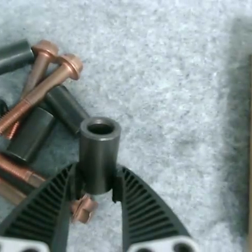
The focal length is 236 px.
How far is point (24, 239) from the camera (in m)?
0.076
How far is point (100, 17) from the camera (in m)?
0.192
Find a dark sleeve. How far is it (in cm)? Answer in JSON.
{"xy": [99, 149], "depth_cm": 10.5}
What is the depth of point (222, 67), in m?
0.183
